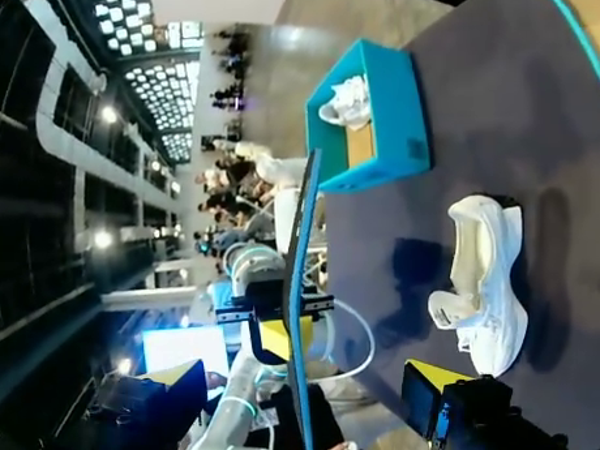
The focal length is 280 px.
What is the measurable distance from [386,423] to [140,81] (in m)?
8.736

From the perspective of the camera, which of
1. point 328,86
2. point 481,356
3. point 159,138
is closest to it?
point 481,356

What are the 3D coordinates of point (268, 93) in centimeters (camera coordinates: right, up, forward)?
(-67.1, 280.6, 531.6)

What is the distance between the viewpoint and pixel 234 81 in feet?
22.695

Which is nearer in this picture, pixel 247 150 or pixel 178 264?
pixel 247 150

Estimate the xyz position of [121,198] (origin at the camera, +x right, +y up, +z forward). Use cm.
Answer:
(-499.0, 90.8, 656.5)

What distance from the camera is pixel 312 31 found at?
3107 mm

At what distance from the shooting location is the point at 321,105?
822 mm

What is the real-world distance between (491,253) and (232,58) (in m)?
8.215

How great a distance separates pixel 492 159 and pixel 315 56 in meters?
3.428

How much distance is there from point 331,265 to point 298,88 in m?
3.491

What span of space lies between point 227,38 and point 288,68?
12.486ft

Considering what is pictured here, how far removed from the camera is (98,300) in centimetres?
519.3

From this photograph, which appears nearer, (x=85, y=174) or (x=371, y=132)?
(x=371, y=132)

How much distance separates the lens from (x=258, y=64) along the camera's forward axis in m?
6.045

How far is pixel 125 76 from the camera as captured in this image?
5.814 metres

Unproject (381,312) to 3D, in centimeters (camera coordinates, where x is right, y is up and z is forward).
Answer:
(23.0, -24.1, 71.9)

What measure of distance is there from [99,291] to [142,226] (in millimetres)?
2329

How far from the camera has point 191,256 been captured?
23.835 feet

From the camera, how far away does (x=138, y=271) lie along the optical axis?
6762mm

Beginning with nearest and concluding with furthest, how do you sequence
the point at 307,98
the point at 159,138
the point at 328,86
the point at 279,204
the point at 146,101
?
1. the point at 328,86
2. the point at 279,204
3. the point at 307,98
4. the point at 146,101
5. the point at 159,138

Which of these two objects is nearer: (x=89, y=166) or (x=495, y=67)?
(x=495, y=67)

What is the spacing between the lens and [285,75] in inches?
170.06
